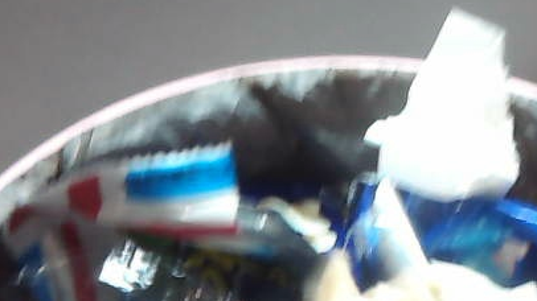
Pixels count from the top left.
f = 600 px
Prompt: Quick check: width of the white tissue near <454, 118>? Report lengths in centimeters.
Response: 5.0 centimeters or so.

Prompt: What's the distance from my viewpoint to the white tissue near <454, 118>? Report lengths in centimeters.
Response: Close to 23.5 centimeters.

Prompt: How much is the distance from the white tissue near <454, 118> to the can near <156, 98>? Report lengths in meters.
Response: Around 0.115 meters.

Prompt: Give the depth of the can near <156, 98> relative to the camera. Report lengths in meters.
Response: I'd estimate 0.230 meters.

